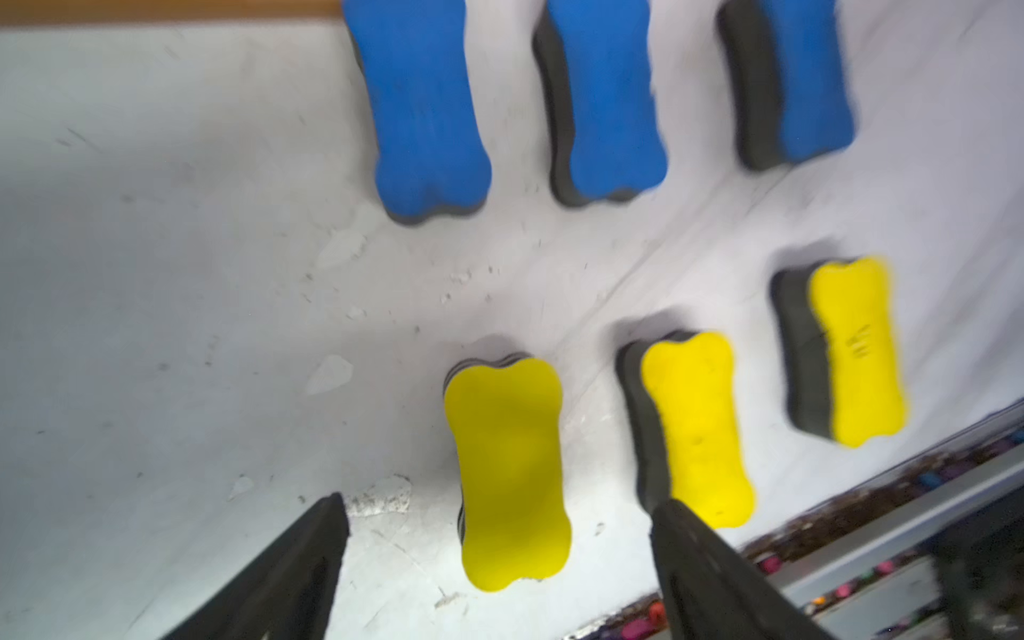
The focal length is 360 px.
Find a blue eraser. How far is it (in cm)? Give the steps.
Location: (407, 34)
Opposite edges: (373, 113), (471, 97)
Size in pixels = sqrt((471 - 373)^2 + (113 - 97)^2) = 99 px
Actual size ≈ 3.1 cm
Depth = focal length * actual size / size in pixels = 360 * 3.1 / 99 = 11.3 cm
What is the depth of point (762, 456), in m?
0.162
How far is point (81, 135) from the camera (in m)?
0.115
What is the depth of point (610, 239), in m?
0.147
